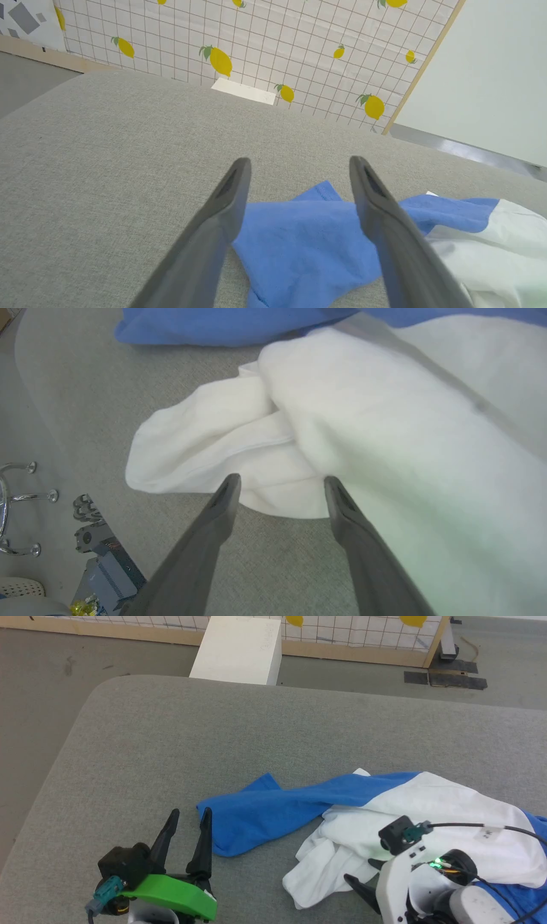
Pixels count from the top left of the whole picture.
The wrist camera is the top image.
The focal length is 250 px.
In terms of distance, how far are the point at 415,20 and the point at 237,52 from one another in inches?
22.64

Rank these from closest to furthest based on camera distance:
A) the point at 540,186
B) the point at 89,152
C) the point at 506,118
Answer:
the point at 89,152, the point at 540,186, the point at 506,118

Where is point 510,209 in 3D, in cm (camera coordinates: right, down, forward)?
(28.3, 6.7, 27.5)

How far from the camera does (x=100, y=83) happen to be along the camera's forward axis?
0.38 meters

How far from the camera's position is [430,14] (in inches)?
27.64

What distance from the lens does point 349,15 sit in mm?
738

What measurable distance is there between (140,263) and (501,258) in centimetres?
31.4

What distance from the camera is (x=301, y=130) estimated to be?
386mm

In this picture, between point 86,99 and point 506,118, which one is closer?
point 86,99

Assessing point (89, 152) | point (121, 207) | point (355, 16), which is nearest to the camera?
point (121, 207)

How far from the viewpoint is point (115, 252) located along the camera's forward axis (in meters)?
0.20

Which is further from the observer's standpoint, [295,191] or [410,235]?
[295,191]

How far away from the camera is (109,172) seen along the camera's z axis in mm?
253

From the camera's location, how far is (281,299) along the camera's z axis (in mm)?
185

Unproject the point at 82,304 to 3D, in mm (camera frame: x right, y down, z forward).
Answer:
(-126, 99, 169)

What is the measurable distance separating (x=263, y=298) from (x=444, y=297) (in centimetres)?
15.9

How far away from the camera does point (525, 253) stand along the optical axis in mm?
227

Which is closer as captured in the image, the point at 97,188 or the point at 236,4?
the point at 97,188

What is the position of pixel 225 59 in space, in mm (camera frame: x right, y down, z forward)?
(-168, -328, 876)

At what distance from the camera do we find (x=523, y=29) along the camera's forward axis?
0.81m

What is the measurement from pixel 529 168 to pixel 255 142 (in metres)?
1.60

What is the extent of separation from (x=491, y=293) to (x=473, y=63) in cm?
105.5

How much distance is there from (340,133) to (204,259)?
0.37m
